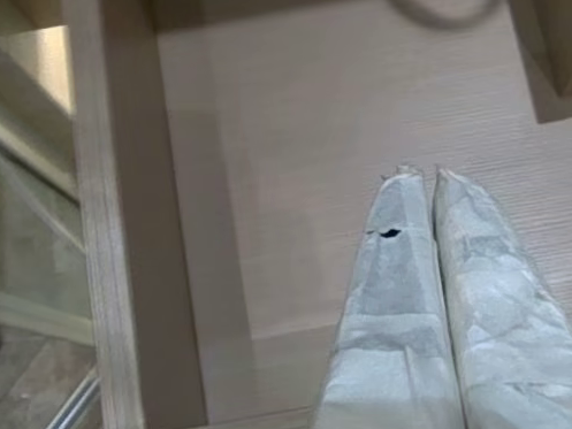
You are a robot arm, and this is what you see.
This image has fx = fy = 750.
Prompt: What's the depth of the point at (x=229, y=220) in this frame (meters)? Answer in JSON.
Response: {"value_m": 0.469}

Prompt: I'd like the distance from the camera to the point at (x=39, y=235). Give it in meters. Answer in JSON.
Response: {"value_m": 0.582}

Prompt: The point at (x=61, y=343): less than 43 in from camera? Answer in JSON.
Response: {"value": true}

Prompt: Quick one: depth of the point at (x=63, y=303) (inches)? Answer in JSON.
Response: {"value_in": 23.5}

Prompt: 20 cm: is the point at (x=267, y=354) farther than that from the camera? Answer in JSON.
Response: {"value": true}

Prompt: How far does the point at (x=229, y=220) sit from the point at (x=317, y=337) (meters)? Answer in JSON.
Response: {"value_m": 0.090}

